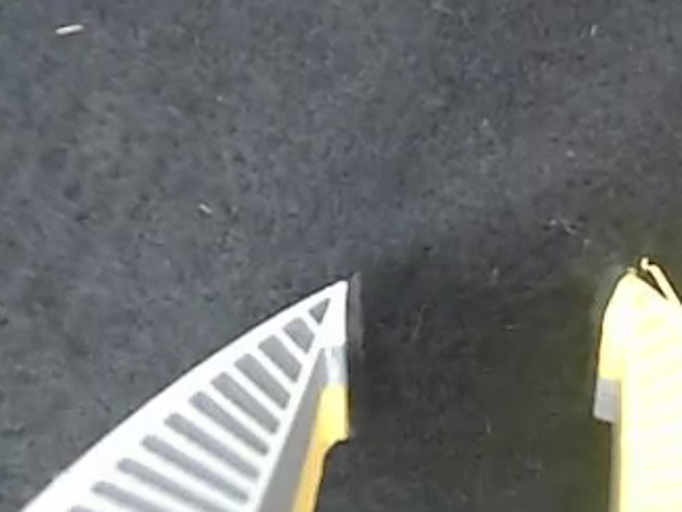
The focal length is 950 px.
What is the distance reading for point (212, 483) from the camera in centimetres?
9.4

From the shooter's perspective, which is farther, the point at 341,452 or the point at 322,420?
the point at 341,452

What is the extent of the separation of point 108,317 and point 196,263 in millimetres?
14

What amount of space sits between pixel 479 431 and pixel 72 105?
2.70 inches

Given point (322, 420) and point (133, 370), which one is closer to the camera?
point (322, 420)

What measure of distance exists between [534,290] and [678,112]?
0.098 ft

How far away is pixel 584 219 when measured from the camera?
0.404 ft

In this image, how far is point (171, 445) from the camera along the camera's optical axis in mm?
99

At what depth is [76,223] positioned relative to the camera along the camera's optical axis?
12.7 cm

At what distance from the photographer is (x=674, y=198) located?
122mm

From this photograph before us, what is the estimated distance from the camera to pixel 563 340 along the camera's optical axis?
12.7 cm

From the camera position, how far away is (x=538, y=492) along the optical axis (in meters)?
0.13

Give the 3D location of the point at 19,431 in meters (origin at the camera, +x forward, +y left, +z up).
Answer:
(0.134, 0.043, -0.023)

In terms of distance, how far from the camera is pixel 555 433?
0.427 ft

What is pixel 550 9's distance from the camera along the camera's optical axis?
0.12m

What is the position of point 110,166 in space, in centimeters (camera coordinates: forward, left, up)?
(12.5, 3.0, 1.2)

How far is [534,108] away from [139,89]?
0.05 meters

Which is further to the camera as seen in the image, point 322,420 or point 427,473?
point 427,473

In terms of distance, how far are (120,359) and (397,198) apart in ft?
0.14

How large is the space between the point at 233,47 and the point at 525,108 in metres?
0.04

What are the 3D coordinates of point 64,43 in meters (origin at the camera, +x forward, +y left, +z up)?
(0.122, 0.035, 0.027)
